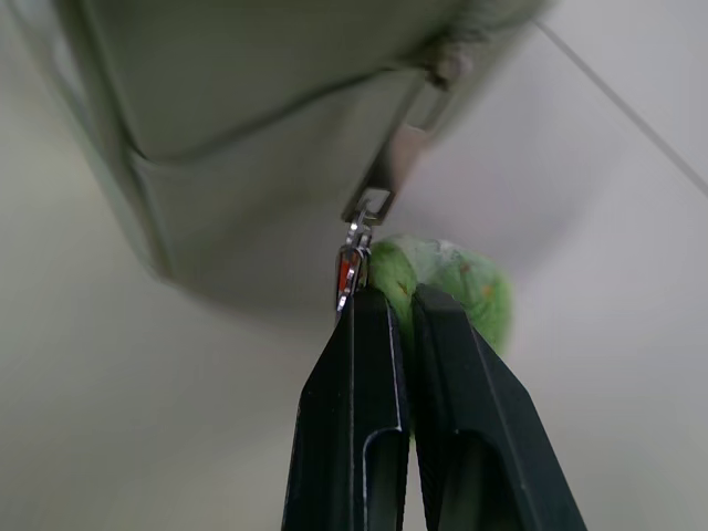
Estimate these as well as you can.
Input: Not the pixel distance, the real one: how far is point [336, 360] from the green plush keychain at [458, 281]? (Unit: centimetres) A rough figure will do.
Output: The distance is about 4 cm.
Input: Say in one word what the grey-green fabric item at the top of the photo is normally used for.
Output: Carrying
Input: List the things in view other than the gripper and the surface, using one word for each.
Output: Bag, keychain
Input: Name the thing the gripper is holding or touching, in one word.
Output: Keychain
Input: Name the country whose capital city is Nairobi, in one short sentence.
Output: Nairobi is the capital of Kenya.
